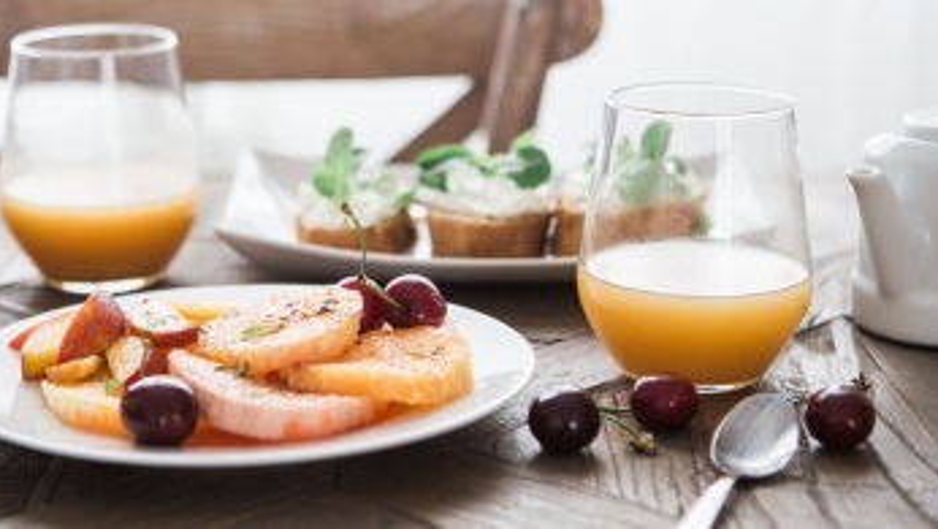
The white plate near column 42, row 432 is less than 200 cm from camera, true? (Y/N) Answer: Y
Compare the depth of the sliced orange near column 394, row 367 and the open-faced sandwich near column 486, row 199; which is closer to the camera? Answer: the sliced orange
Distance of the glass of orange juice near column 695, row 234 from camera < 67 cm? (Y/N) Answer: N
